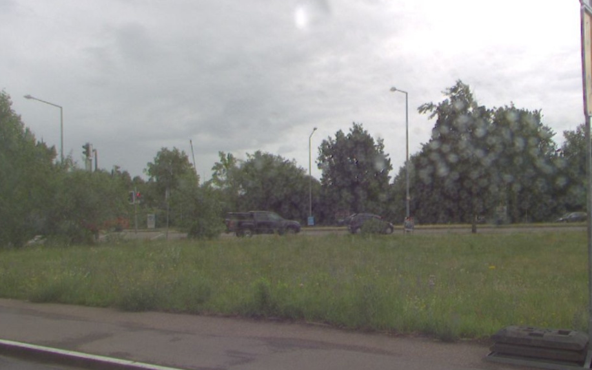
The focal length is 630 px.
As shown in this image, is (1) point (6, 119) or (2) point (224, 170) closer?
(1) point (6, 119)

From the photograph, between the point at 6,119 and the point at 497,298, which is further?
the point at 6,119

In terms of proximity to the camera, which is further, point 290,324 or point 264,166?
point 264,166

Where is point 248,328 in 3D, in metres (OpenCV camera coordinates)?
(-0.60, 1.75, 8.00)

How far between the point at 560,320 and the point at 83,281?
7.85m

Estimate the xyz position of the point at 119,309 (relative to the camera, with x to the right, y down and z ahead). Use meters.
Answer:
(-2.68, 1.83, 9.70)

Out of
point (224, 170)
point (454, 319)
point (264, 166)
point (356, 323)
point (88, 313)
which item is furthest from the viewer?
point (224, 170)

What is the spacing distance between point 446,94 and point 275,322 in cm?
3977

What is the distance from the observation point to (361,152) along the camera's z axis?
6709cm

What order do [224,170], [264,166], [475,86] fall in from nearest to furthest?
[475,86] < [264,166] < [224,170]

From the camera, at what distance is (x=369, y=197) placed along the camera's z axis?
253 feet

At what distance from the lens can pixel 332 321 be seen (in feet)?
26.1

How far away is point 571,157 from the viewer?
75459 millimetres

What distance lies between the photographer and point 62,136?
167 feet

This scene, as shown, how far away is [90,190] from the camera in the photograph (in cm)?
2633

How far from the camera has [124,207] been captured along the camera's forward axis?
88.3 feet

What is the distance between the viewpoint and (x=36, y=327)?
8.56 meters

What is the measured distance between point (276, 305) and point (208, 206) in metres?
23.6

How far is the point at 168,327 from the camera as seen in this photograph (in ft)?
27.2

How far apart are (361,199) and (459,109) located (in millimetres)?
32472

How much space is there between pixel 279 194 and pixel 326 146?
7570mm

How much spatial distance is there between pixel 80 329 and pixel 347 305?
11.5 ft

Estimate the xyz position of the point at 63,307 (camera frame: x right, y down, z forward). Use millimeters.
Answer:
(-3684, 1876, 10209)
